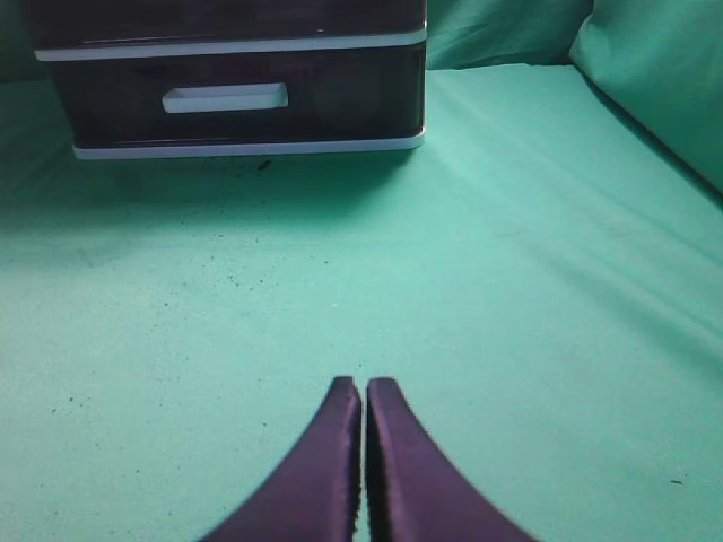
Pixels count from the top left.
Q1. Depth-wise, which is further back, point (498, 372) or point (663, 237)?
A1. point (663, 237)

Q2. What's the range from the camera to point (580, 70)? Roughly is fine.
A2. about 58 centimetres

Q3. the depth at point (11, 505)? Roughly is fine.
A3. about 24 centimetres

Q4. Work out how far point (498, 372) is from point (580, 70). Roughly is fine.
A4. about 42 centimetres

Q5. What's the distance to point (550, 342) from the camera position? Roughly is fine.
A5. about 28 centimetres

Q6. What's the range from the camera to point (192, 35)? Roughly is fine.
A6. about 41 centimetres

